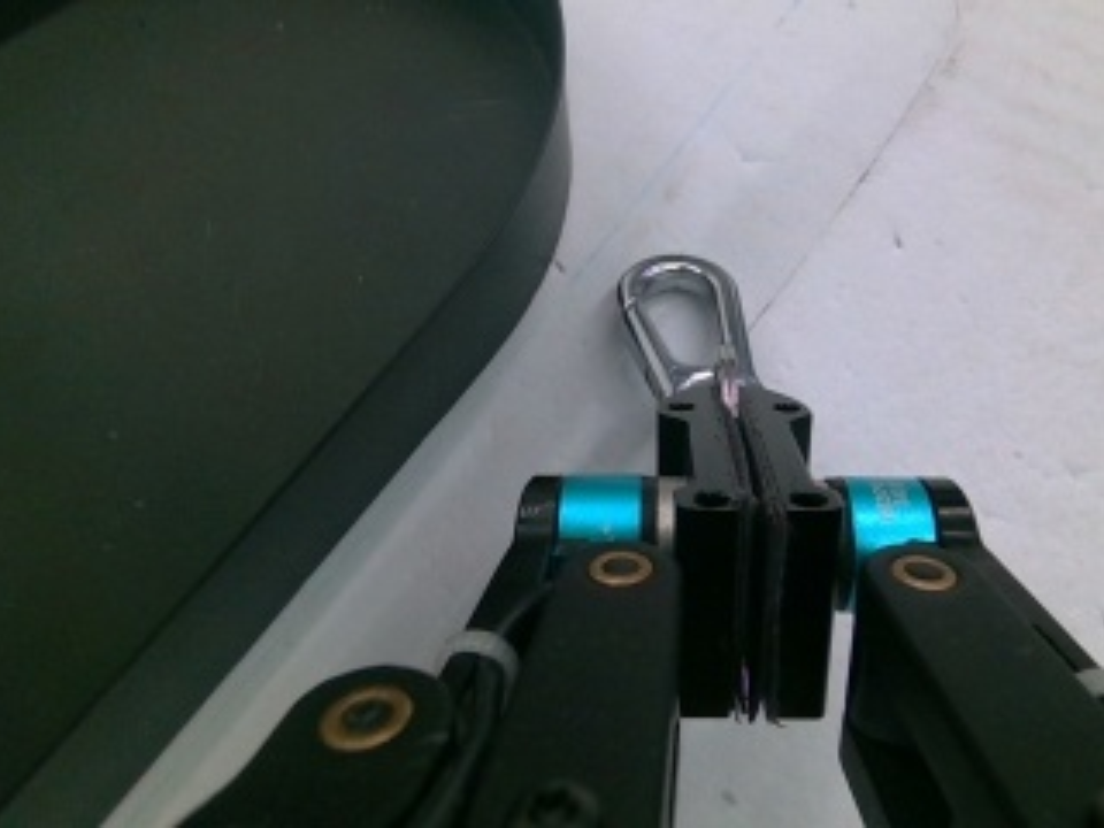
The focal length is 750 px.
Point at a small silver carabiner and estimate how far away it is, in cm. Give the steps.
Position in the image: (664, 274)
Edge pixels: (632, 340), (739, 314)
Size in the image = √((739 - 632)² + (340 - 314)²) = 110 px
Actual size ≈ 2.1 cm
Distance from the camera = focal length · actual size / size in the image = 750 · 2.1 / 110 = 14.3 cm
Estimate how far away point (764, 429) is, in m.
0.096
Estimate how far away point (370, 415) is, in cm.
11.3
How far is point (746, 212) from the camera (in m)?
0.158
